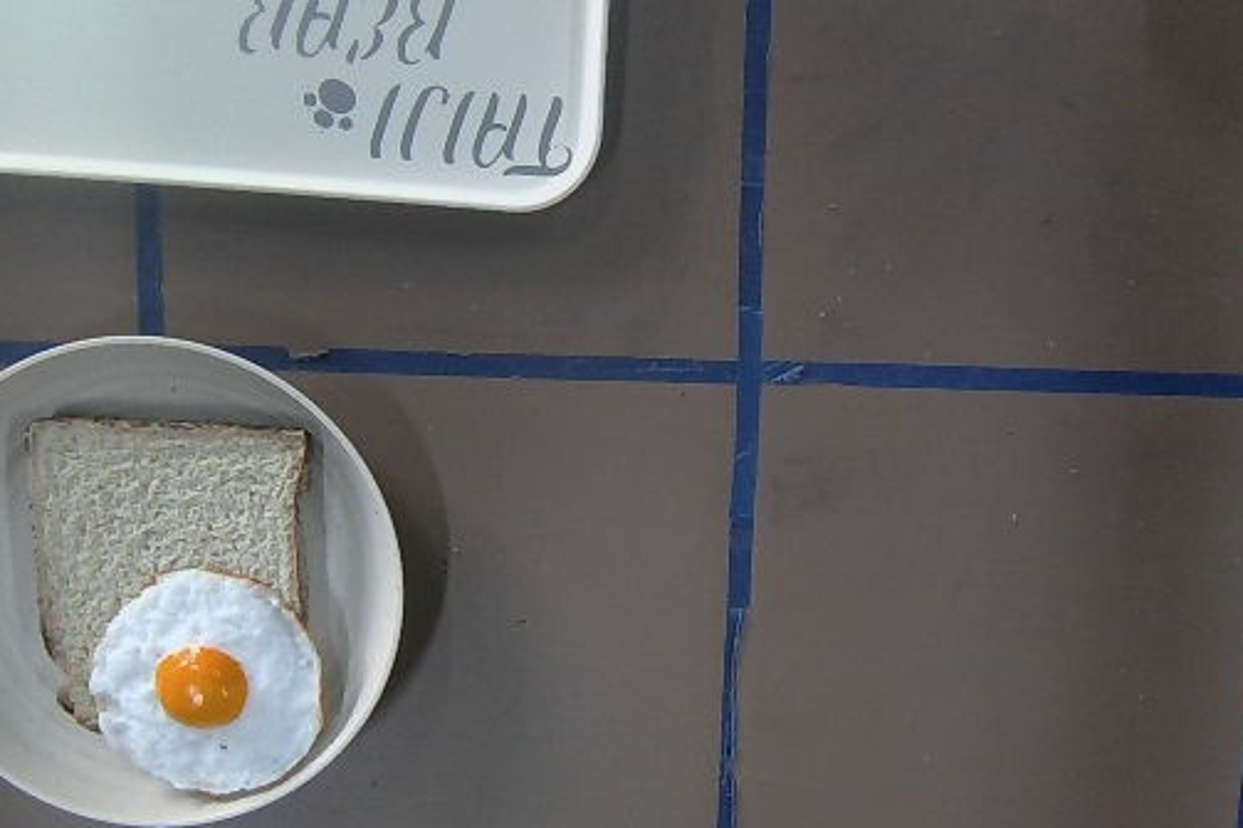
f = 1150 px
Width-wise, the fried egg at 206,668 comes in at 4 in.
Seen from the camera, the fried egg at 206,668 lies at a depth of 18 in.
